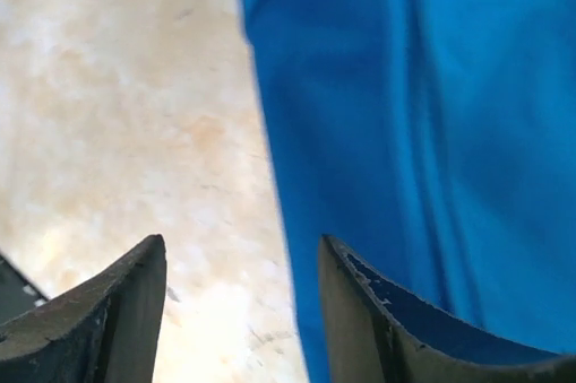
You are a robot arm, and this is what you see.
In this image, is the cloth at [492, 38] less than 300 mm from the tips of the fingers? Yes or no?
yes
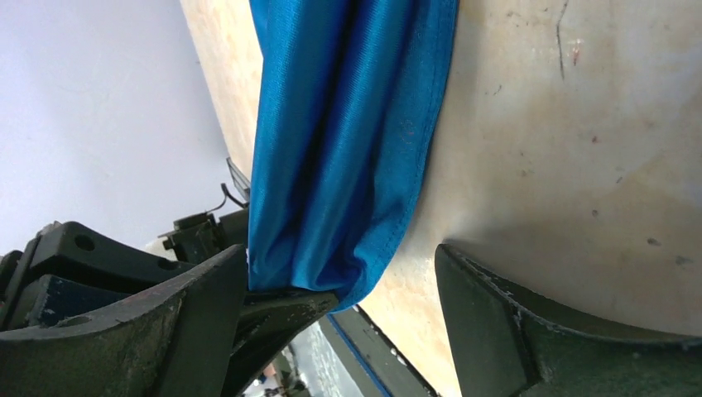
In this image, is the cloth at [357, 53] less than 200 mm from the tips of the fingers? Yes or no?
yes
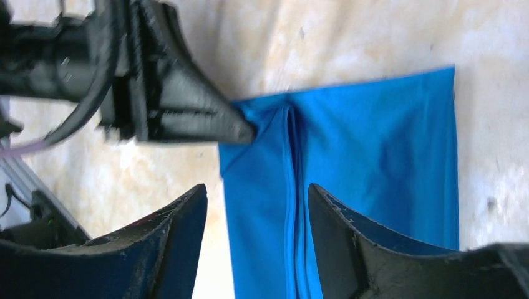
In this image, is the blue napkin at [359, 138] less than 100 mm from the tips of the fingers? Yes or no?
yes
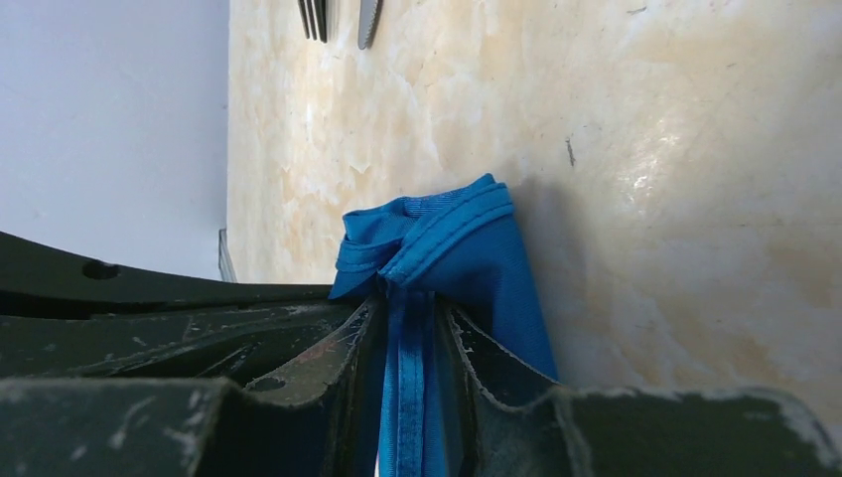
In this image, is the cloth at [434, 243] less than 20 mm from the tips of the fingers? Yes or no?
no
